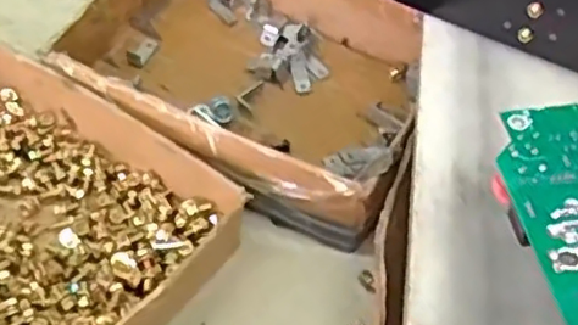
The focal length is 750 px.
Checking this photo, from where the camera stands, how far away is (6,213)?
407 mm

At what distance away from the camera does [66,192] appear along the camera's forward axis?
0.42 metres

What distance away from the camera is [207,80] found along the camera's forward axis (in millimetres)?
497

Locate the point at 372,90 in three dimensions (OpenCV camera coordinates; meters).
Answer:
(0.056, -0.048, 0.508)

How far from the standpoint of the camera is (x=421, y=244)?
0.34 m

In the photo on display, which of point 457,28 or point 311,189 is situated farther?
point 457,28

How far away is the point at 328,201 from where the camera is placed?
0.40 m

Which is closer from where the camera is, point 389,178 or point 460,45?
point 389,178

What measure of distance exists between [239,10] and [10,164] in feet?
0.66

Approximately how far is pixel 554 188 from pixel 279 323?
0.16m

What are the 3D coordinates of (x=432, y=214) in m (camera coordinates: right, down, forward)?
(0.066, 0.024, 0.351)

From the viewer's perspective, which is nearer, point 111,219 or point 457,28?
point 111,219

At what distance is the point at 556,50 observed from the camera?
425mm

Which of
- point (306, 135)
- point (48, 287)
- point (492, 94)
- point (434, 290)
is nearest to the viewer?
point (434, 290)

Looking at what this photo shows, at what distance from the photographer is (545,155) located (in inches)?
11.95

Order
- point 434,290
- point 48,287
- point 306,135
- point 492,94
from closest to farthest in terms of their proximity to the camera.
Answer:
point 434,290, point 48,287, point 492,94, point 306,135

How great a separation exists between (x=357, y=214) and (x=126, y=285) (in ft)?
0.41

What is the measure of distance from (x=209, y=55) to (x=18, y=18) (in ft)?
0.48

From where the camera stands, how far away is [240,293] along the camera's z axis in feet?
1.32

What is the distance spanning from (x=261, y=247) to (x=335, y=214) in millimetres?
50

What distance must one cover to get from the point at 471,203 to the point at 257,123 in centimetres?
16.9

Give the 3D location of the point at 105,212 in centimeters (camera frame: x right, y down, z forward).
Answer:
(-10.0, 2.7, 41.0)

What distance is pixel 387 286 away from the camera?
0.36 meters
